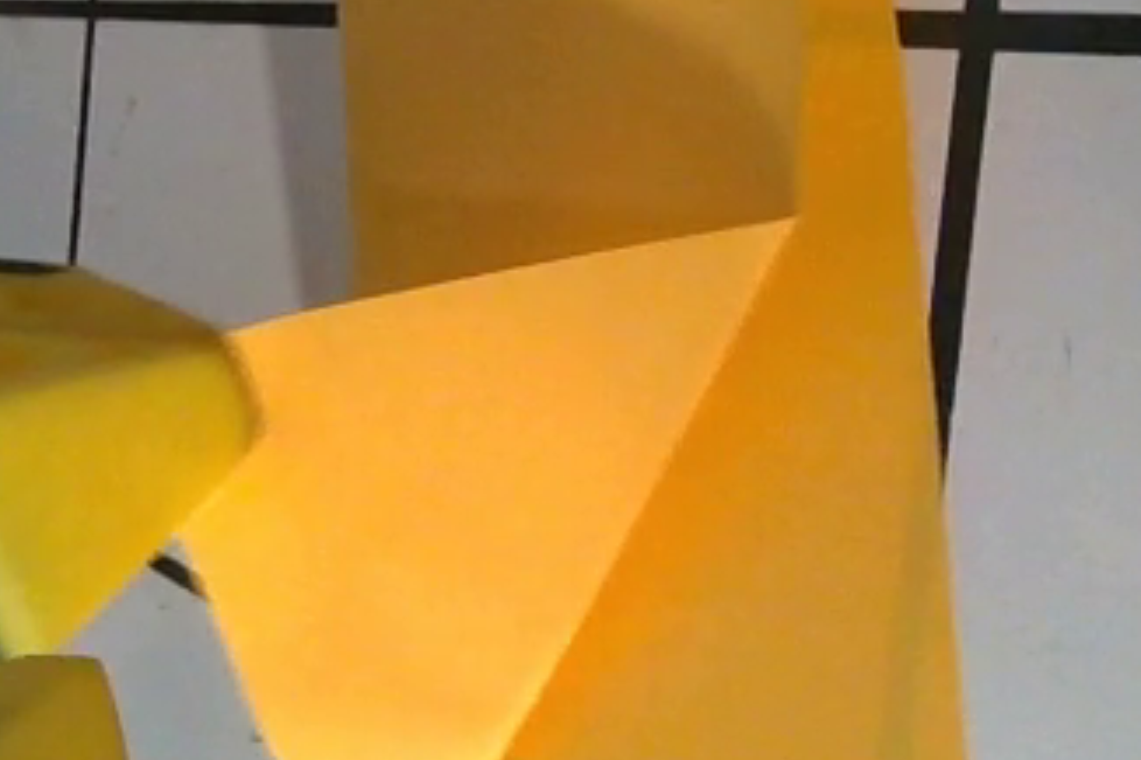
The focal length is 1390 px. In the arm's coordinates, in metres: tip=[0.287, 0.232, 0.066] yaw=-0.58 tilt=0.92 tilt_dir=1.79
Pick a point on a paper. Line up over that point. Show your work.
Paper: pixel (575, 544)
Spot straight below the gripper: (1049, 614)
Error right in the picture ~ -0.059 m
Error up in the picture ~ 0.004 m
Picture right, in the arm's axes = (cos(yaw), sin(yaw)) = (cos(-0.58), sin(-0.58)) = (0.836, -0.548)
Picture up, in the arm's axes = (-sin(yaw), cos(yaw)) = (0.548, 0.836)
Move = error right * picture right + error up * picture up = -0.059 * (0.836, -0.548) + 0.004 * (0.548, 0.836) = (-0.047, 0.036) m
Target = tip + move = (0.287, 0.232) + (-0.047, 0.036) = (0.240, 0.268) m
Length of the move = sqrt((-0.047)**2 + 0.036**2) = 0.059 m
Already lined up (within 0.02 m)? 0.059 >= 0.02, so no
